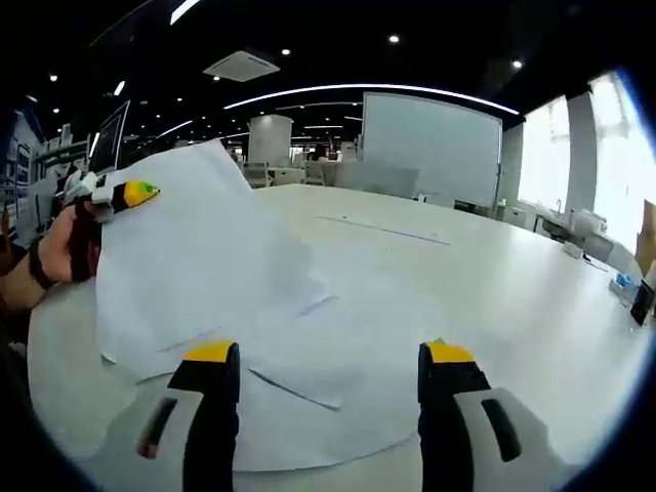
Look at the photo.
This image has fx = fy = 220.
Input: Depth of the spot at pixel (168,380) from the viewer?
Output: approximately 0.087 metres
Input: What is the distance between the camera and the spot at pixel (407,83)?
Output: approximately 3.012 metres
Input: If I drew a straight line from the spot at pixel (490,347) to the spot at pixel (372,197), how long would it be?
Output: approximately 0.794 metres
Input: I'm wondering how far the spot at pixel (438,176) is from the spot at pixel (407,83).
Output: approximately 3.419 metres
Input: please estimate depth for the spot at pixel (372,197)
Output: approximately 0.865 metres
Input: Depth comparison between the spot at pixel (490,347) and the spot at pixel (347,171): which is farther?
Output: the spot at pixel (347,171)
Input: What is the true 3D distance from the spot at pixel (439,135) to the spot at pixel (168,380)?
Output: approximately 1.417 metres
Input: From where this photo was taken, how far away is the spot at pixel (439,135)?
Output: approximately 1.026 metres
